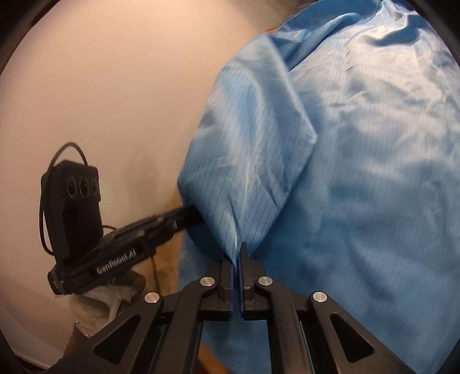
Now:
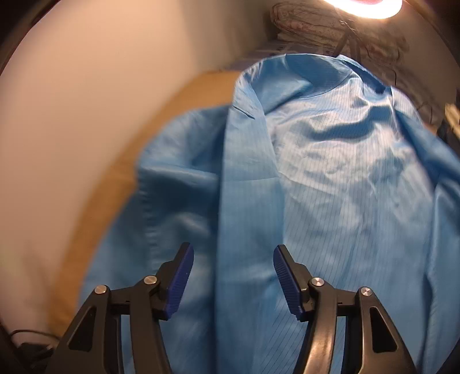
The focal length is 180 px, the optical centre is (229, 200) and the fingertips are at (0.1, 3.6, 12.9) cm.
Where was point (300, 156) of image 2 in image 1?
[374, 58]
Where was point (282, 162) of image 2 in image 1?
[362, 65]
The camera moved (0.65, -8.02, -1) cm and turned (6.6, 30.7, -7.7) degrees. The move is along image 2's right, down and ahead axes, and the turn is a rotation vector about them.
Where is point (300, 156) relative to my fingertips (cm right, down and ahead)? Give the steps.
Match in image 1: (374, 58)
Lens distortion: too large to triangulate
Depth by eye ≈ 20.6 cm
Right of the camera ≈ 8.9 cm
Down from the camera ≈ -5.5 cm
From the fingertips = (right, down, depth) − fingertips = (8.9, -5.5, 20.6) − (0.1, 3.6, 12.9) = (8.8, -9.1, 7.7) cm
Between the fingers? no
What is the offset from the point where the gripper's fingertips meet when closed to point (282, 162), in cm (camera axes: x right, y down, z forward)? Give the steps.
Match in image 1: (362, 65)
Lens distortion: too large to triangulate
Depth by eye ≈ 20.6 cm
Right of the camera ≈ 6.4 cm
Down from the camera ≈ -4.5 cm
From the fingertips = (right, down, depth) − fingertips = (6.4, -4.5, 20.6) − (0.1, 3.6, 12.9) = (6.3, -8.1, 7.7) cm
Between the fingers? no
